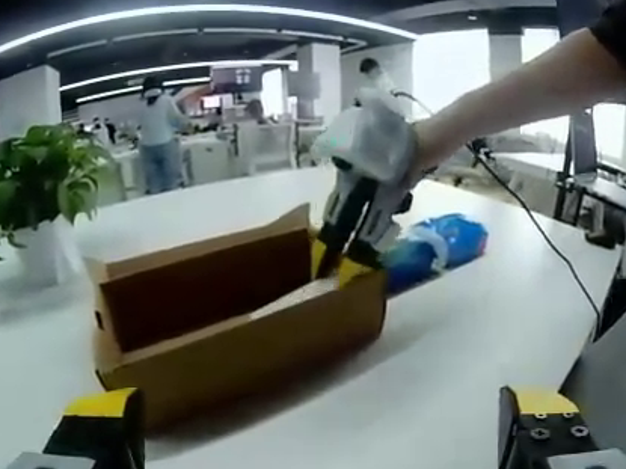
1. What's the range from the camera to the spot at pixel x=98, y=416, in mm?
71 mm
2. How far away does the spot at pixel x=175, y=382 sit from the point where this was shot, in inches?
8.8 in
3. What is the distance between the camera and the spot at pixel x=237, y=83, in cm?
331.1 cm
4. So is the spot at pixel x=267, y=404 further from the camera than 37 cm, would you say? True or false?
false
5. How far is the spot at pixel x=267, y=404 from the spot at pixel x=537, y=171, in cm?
228.7 cm
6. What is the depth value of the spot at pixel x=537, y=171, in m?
1.787 m
